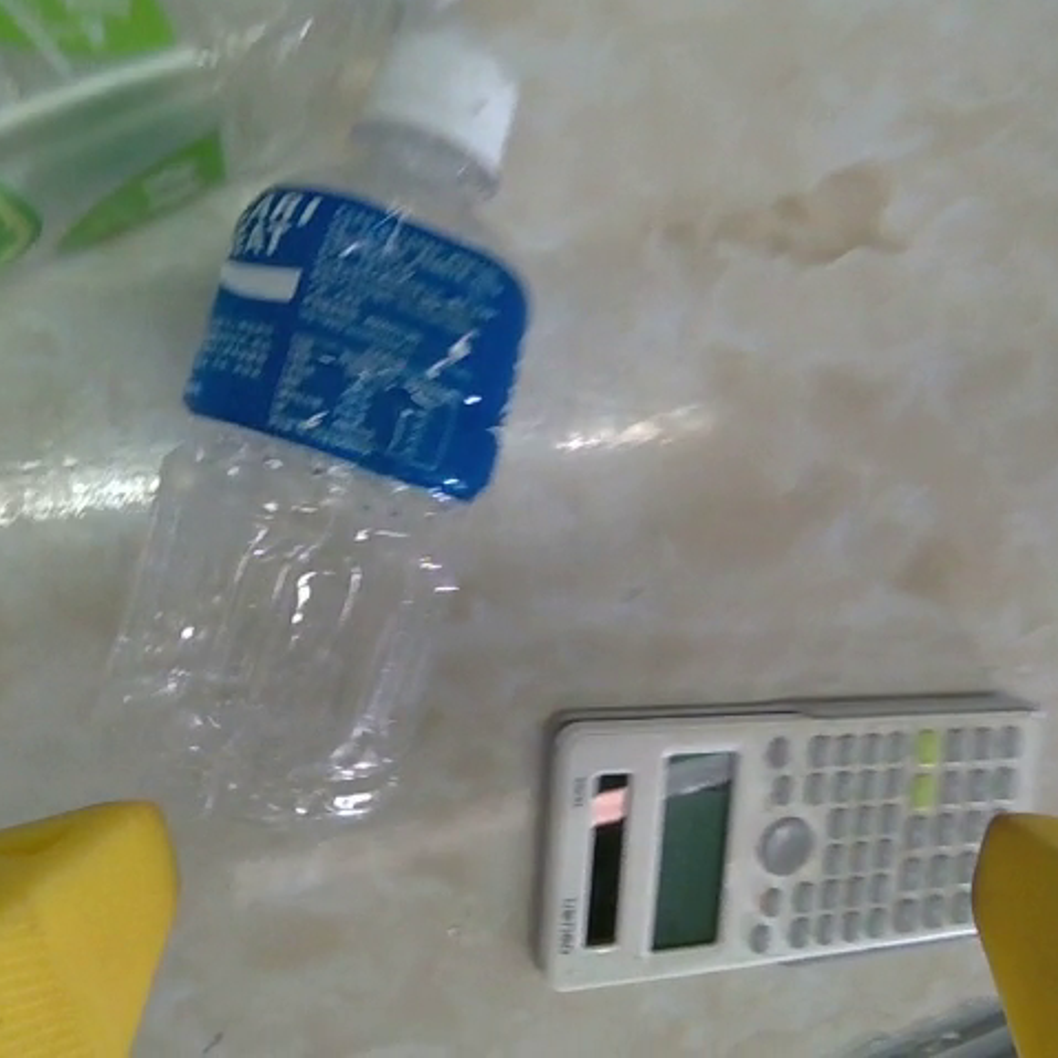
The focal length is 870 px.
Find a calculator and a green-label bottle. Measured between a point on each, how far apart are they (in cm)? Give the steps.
Calculator: pixel (796, 824), depth ≈ 26.1 cm
Green-label bottle: pixel (9, 131), depth ≈ 14.4 cm
Gap in the image plane ≈ 22.4 cm
Depth gap = 26.1 - 14.4 = 11.7 cm
Straight-line distance = √(gap in the image plane² + depth gap²) = √(22.4² + 11.7²) = 25.3 cm
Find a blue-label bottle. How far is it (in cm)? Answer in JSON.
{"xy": [330, 509], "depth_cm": 17.5}
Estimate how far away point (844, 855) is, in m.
0.269
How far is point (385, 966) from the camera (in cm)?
23.9
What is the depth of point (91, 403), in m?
0.200
